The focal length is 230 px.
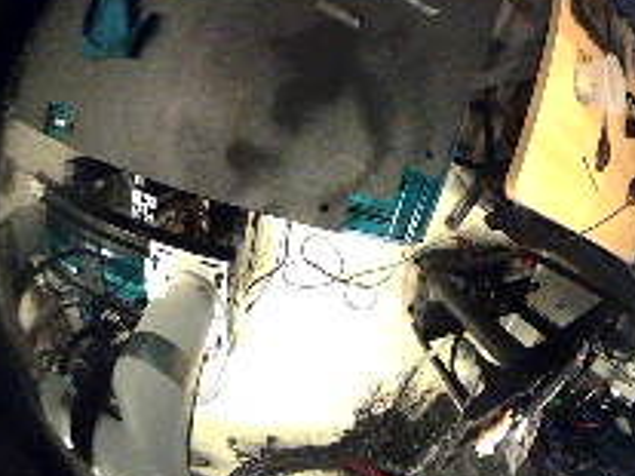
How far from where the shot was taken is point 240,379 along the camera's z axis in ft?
4.843

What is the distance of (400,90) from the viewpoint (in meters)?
0.199

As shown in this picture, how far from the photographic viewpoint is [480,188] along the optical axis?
93.3 cm

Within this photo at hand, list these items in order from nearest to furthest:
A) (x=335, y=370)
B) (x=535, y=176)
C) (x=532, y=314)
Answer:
1. (x=535, y=176)
2. (x=532, y=314)
3. (x=335, y=370)

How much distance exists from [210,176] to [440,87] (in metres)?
0.260

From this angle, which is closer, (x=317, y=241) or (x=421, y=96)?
(x=421, y=96)

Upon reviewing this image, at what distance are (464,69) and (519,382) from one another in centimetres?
68.9

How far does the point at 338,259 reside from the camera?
1172 millimetres

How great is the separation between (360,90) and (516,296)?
1578 mm

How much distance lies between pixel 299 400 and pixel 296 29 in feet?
6.535

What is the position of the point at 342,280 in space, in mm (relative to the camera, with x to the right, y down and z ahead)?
(120, 224, 1213)

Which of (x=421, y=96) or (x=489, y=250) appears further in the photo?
(x=489, y=250)

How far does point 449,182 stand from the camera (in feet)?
3.425

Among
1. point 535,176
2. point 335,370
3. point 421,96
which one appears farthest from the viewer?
point 335,370

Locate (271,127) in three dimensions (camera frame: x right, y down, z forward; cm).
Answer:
(-4.9, -10.2, 21.4)

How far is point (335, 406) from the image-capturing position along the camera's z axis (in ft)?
5.415

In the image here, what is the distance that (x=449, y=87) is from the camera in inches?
7.63

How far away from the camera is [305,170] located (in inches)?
9.04

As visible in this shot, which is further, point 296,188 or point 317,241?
point 317,241

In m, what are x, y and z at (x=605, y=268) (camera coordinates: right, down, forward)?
(0.625, 0.098, 0.240)

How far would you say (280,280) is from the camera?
1.226 meters

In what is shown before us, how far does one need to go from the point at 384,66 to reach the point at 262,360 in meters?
1.606

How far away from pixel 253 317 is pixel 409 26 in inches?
54.45
